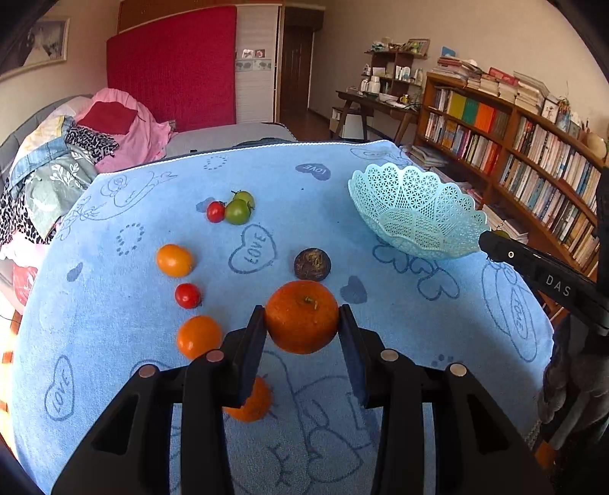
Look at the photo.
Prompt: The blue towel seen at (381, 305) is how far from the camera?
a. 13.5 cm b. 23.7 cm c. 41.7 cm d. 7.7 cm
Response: b

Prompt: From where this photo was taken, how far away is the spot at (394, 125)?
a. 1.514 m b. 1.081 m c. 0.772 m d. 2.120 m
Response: d

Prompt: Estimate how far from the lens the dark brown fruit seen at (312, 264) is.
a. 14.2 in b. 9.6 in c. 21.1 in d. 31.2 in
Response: b

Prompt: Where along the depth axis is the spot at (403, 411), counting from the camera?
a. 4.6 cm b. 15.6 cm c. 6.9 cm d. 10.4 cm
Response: a

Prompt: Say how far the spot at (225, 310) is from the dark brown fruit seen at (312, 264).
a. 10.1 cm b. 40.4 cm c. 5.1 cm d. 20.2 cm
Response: a

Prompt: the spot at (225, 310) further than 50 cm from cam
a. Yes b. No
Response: b

